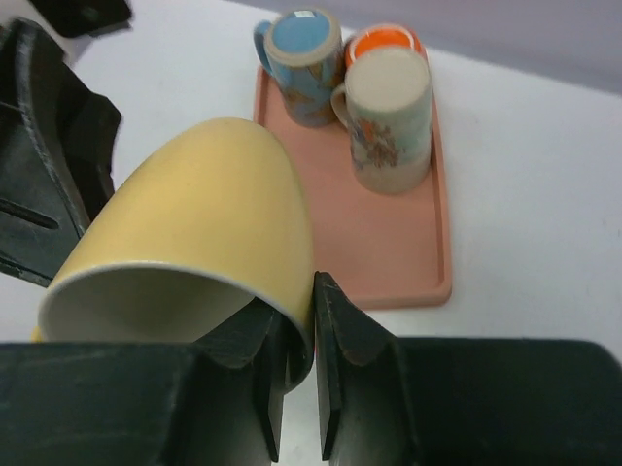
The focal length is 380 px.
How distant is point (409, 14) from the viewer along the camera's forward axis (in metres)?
0.533

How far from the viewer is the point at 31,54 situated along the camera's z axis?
0.518 ft

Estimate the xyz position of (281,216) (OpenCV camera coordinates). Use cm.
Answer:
(-0.9, -0.5, 12.0)

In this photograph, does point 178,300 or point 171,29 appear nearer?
point 178,300

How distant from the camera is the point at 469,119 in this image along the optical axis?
18.61 inches

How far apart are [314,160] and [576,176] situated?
29.9 centimetres

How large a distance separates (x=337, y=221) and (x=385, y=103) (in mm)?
160

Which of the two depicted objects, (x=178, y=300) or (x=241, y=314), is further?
(x=178, y=300)

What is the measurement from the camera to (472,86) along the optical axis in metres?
0.489

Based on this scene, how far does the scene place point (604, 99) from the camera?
1.471 feet

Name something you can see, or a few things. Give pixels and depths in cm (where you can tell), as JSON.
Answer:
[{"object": "orange mug", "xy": [386, 41]}, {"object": "cream mug", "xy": [389, 107], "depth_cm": 32.0}, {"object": "tray", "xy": [389, 243], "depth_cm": 42.3}, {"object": "blue mug", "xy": [303, 63], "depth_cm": 39.4}, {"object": "yellow mug", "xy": [204, 204], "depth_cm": 10.5}]

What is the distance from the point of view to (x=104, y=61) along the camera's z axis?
654mm

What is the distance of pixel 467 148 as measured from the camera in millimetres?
460

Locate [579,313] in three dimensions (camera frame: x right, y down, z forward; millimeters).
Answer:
(266, 80, 372)

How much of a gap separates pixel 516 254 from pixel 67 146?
409 millimetres

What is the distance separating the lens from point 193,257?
9.0 centimetres

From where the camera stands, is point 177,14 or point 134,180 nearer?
point 134,180

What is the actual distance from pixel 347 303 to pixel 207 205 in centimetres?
4.7
